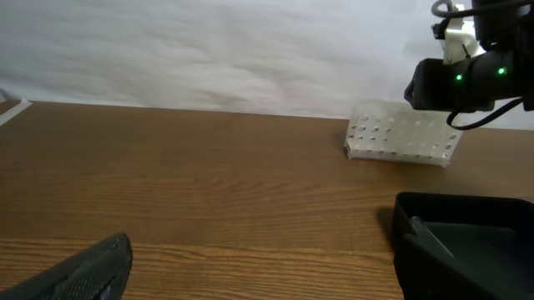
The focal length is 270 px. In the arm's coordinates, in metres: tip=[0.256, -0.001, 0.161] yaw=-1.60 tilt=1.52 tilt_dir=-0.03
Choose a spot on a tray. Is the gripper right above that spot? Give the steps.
Tray: at (467, 225)
Where the gripper would land: below the image
Offset right in the image ≈ 0.275 m
Offset up in the image ≈ 0.197 m
Image right, in the arm's axes = (cos(yaw), sin(yaw)) = (cos(-1.60), sin(-1.60)) = (-0.029, -1.000)
Image up, in the arm's axes = (-sin(yaw), cos(yaw)) = (1.000, -0.029)
Move = offset right · image right + offset up · image up = 0.275 · (-0.029, -1.000) + 0.197 · (1.000, -0.029) = (0.189, -0.281) m
Target = tip + move = (0.256, -0.001) + (0.189, -0.281) = (0.445, -0.282) m
Distance to move = √(0.189² + (-0.281)²) = 0.339 m
Lined up (within 0.02 m)? 0.339 ≥ 0.02, so no
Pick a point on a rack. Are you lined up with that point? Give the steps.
Rack: at (400, 134)
Where the gripper would land: below the image
Offset right in the image ≈ 0.235 m
Offset up in the image ≈ 0.351 m
Image right, in the arm's axes = (cos(yaw), sin(yaw)) = (cos(-1.60), sin(-1.60)) = (-0.029, -1.000)
Image up, in the arm's axes = (-sin(yaw), cos(yaw)) = (1.000, -0.029)
Move = offset right · image right + offset up · image up = 0.235 · (-0.029, -1.000) + 0.351 · (1.000, -0.029) = (0.344, -0.245) m
Target = tip + move = (0.256, -0.001) + (0.344, -0.245) = (0.600, -0.246) m
Distance to move = √(0.344² + (-0.245)²) = 0.422 m
Lined up (within 0.02 m)? 0.422 ≥ 0.02, so no
